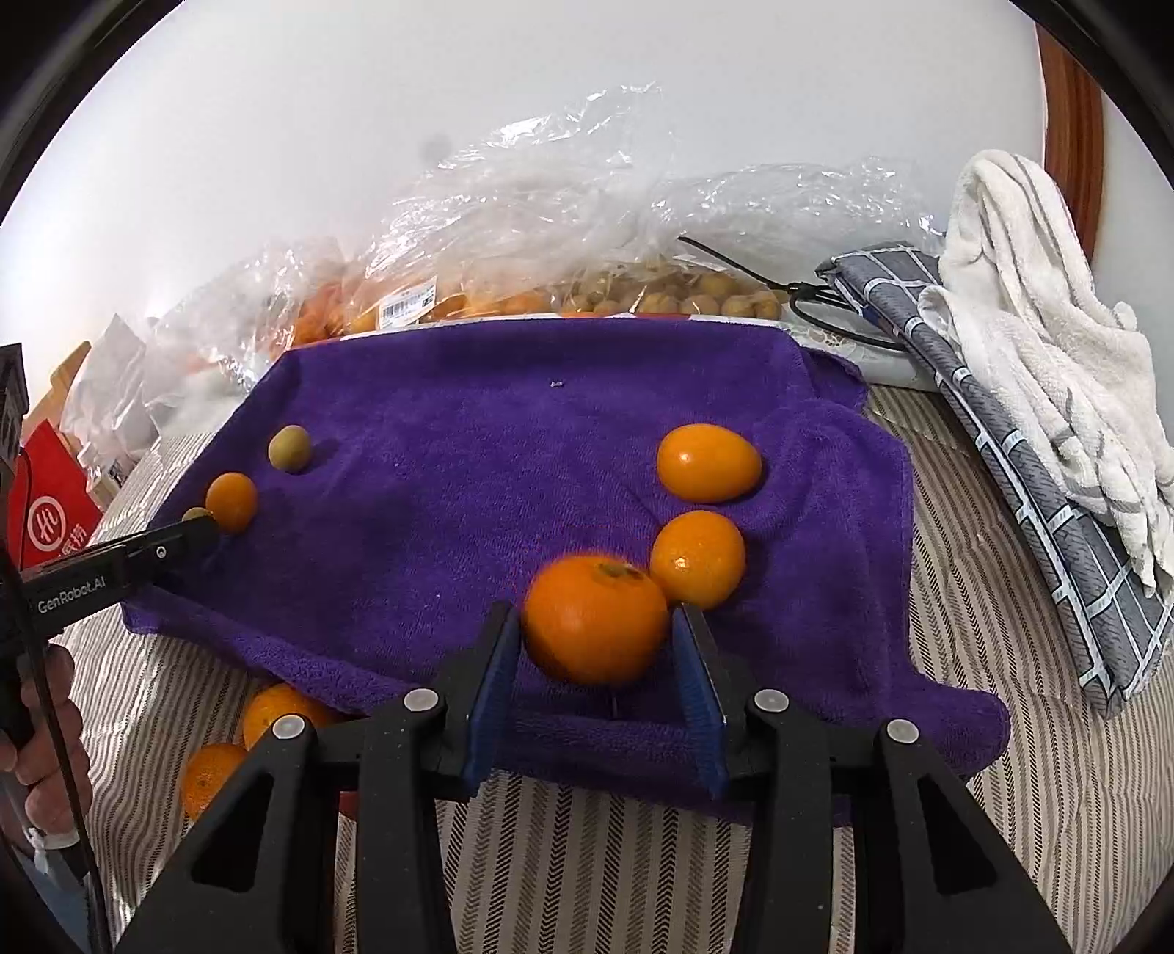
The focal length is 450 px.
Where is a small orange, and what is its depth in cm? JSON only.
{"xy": [593, 614], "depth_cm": 10.4}
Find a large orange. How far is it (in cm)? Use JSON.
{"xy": [279, 700], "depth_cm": 10.8}
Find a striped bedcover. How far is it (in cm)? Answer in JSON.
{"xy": [552, 869], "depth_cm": 9.8}
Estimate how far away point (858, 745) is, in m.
0.07
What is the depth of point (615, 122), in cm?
22.6
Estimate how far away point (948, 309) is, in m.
0.17
